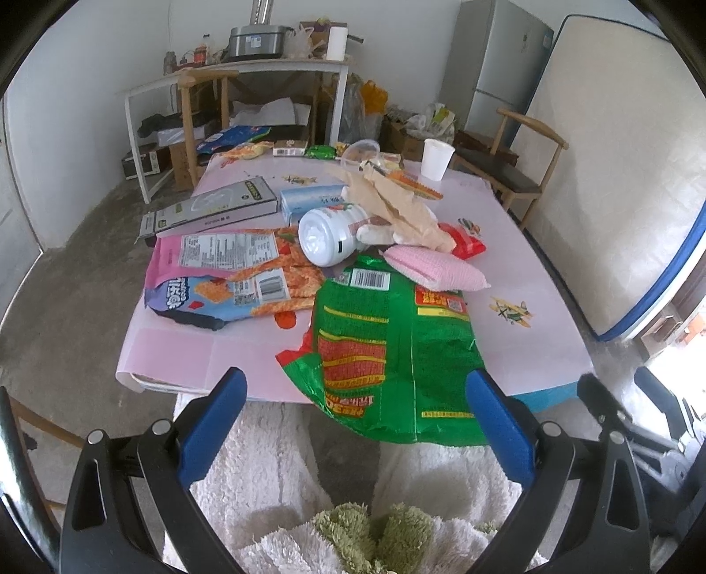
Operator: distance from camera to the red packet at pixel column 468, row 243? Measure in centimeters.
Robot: Around 34.8 cm
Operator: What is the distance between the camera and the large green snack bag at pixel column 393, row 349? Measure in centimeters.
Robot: Around 23.5 cm
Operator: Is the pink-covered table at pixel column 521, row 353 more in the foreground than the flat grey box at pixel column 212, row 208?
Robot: Yes
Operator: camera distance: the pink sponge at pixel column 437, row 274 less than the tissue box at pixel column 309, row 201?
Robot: Yes
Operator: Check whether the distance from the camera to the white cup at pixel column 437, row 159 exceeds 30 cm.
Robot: Yes
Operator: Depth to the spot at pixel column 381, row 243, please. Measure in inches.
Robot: Around 11.3 in
